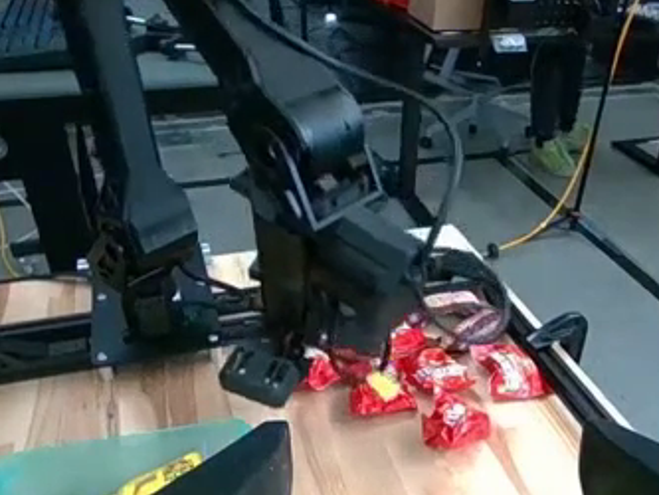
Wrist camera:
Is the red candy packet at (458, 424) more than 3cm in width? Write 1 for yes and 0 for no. 1
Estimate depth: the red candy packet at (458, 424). 0.570m.
